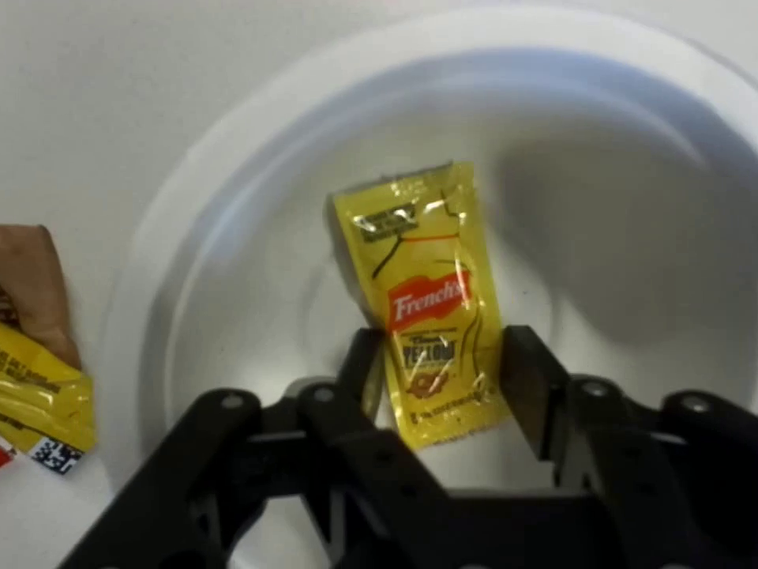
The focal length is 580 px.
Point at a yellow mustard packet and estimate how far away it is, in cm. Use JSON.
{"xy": [410, 220], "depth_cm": 15.7}
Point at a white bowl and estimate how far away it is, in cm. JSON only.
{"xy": [655, 188], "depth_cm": 16.7}
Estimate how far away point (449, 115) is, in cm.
15.7
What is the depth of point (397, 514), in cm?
8.3
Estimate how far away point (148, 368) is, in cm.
16.3
